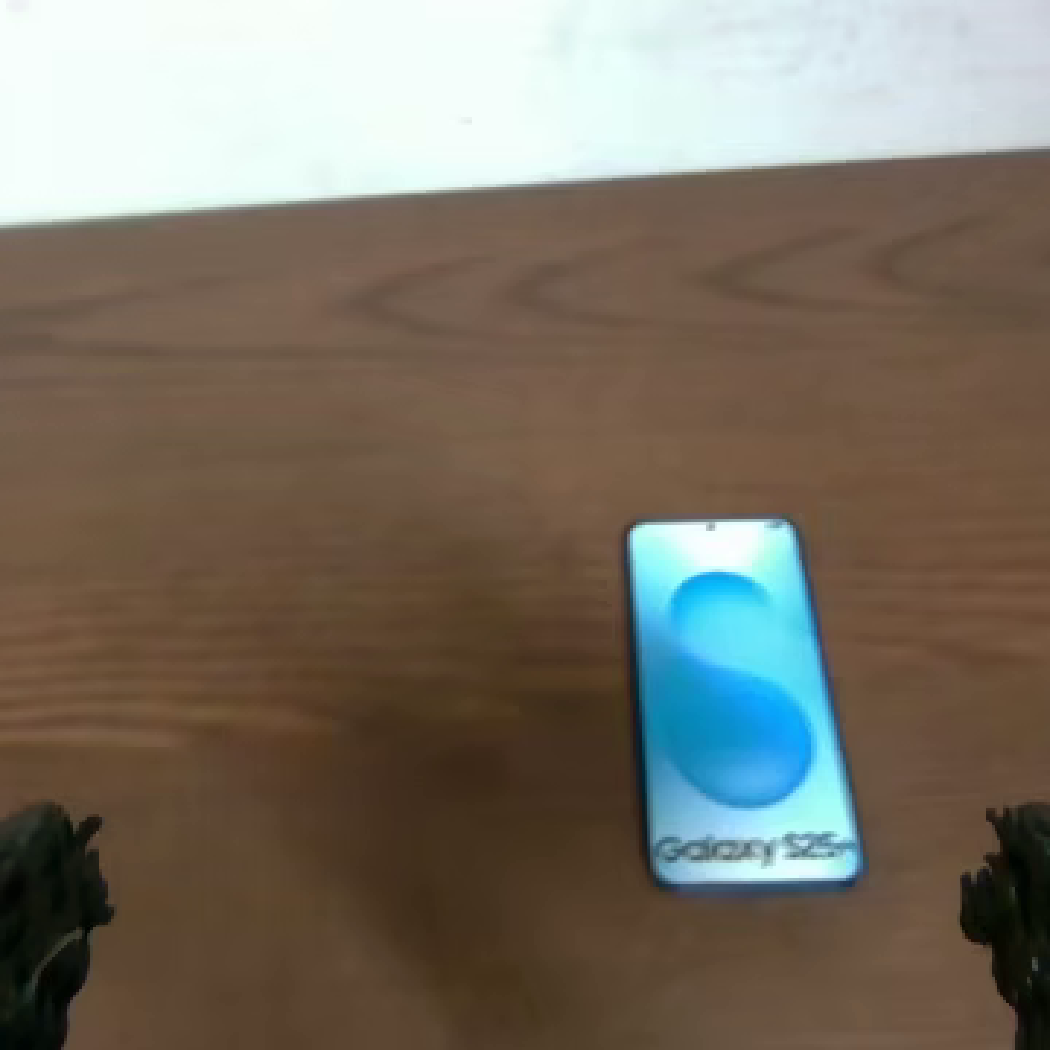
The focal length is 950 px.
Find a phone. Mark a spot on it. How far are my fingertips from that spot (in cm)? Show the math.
Where the fingertips would meet: pixel (516, 862), depth ~ 9.5 cm
Phone: pixel (748, 803), depth ~ 33.9 cm
Ahead = object depth - fingertip depth = 33.9 - 9.5 = 24.4 cm
Right of the fingertips ~ 8.0 cm
Down from the fingertips ~ 6.6 cm
Straight-line distance = sqrt(ahead**2 + right**2 + down**2) = sqrt(24.4**2 + 8.0**2 + 6.6**2) = 26.5 cm
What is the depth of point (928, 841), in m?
0.339
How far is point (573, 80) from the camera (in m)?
0.535
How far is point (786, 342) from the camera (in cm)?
49.3
